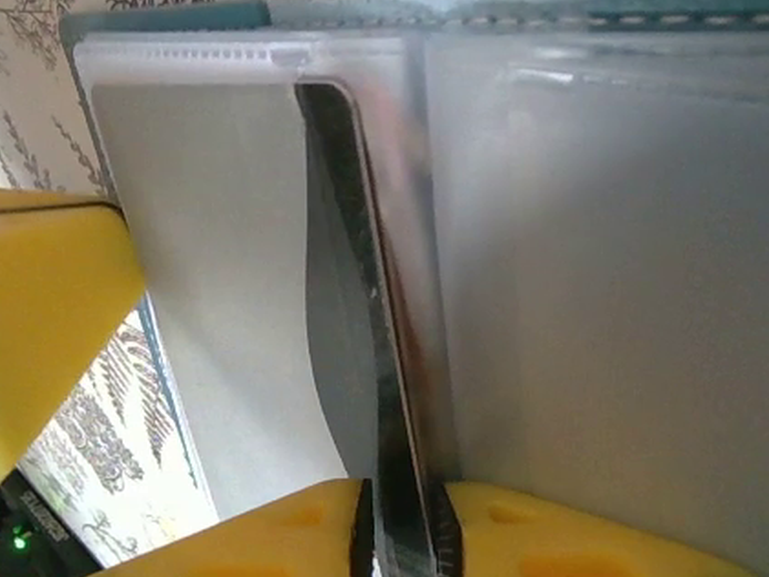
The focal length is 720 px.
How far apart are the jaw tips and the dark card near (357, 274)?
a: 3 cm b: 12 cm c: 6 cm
a
